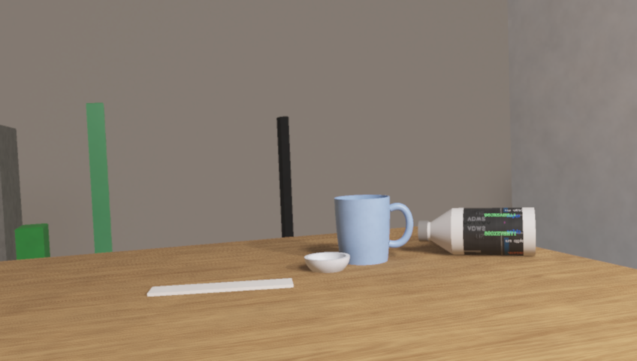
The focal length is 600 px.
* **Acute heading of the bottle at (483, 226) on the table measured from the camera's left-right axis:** 17°
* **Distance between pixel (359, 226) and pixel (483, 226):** 6.6 in
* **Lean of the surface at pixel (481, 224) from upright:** 25°
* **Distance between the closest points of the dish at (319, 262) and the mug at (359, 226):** 0.4 in
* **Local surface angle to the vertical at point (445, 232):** 5°
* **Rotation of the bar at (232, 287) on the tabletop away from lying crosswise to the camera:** 6°
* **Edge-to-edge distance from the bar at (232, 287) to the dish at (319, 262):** 1.8 in
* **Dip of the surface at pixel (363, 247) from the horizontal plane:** 85°
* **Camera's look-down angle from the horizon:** 3°
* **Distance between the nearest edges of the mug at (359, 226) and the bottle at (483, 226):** 0.8 in
